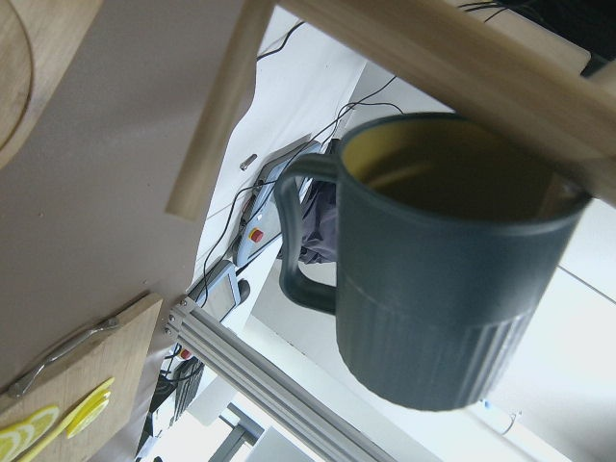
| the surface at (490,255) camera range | 0.13 m |
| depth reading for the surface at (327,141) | 1.19 m |
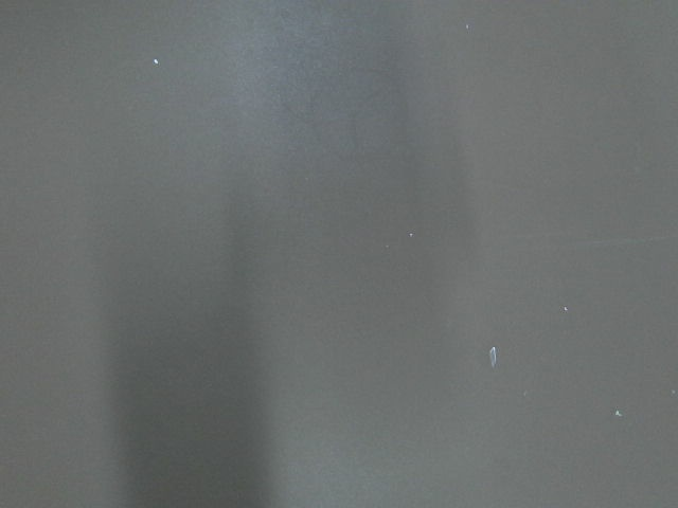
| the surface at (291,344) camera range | 0.34 m |
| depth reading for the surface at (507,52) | 0.36 m |
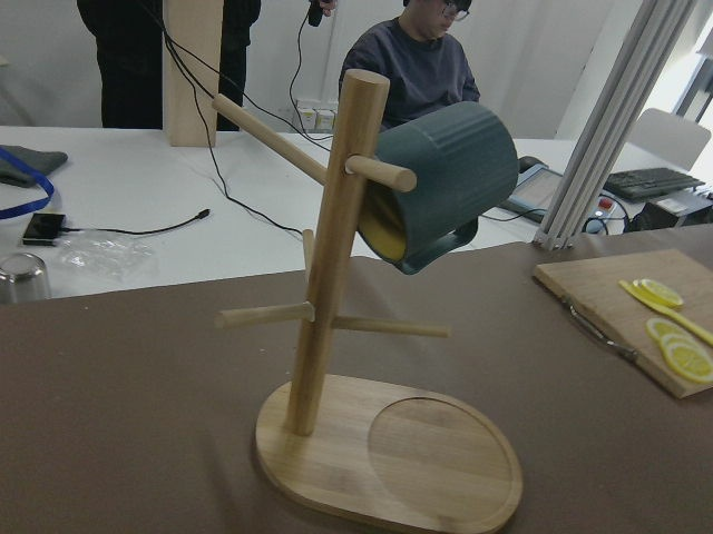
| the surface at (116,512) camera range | 0.35 m |
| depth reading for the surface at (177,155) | 1.06 m |
